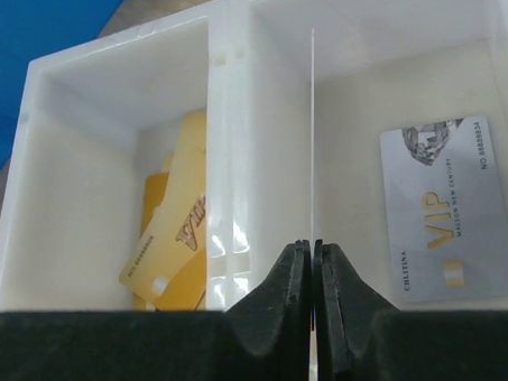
Prompt: For this image, determine the depth of the silver-grey credit card. Answer in millimeters. Number only.
Response: 227

Prompt: Ignore everything else; how wide is the silver-grey credit card (millimeters)? Number only.
Response: 54

Prompt: length the silver-grey credit card please
Answer in millimeters. Number only.
Response: 86

Prompt: How far from the camera would you say the white bin at pixel column 415, row 7 is (millimeters)? Number only.
Response: 227

